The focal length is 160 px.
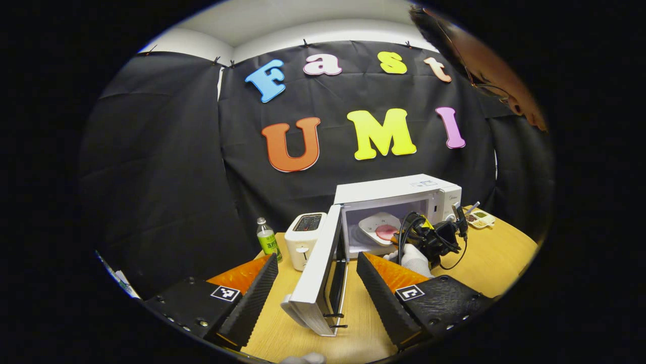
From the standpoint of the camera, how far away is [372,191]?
0.494 metres

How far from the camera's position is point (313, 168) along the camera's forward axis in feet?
2.596

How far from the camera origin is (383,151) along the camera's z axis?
774 millimetres

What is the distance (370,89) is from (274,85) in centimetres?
54.2

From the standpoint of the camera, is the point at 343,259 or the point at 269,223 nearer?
the point at 343,259

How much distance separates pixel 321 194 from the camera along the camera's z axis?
2.607ft

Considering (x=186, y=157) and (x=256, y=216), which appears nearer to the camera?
(x=186, y=157)

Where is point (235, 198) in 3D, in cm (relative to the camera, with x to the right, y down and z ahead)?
(-46.4, 8.8, 78.1)

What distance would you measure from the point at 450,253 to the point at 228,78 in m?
1.506

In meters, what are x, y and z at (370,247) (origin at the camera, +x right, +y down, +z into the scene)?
(0.160, 0.238, 0.480)

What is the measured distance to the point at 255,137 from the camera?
0.766 metres

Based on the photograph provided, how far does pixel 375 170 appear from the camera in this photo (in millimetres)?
788

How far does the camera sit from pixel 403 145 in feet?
2.494

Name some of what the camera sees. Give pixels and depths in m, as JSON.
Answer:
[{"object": "green bottle", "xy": [267, 238], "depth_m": 0.484}, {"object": "white microwave", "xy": [393, 189], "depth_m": 0.469}, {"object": "white toaster", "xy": [304, 235], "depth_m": 0.434}]

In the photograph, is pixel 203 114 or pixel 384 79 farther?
pixel 384 79

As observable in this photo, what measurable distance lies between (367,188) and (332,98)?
0.589 m

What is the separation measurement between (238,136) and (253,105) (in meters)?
0.221

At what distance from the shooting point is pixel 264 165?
0.782 metres
